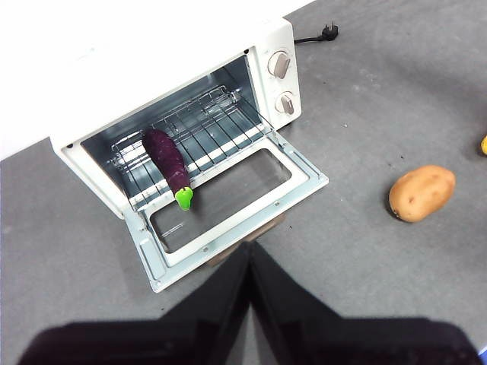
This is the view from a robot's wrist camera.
Input: To put the potato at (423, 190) on the opposite side of the purple eggplant in the camera's view, should it be moved left or right?
A. right B. left
Output: B.
Input: Suppose a detector swapped the horizontal pixel positions of the purple eggplant and the potato, with x growing rightward. Would the x-value it gives the potato be too large or too small?
A. too large B. too small
Output: B.
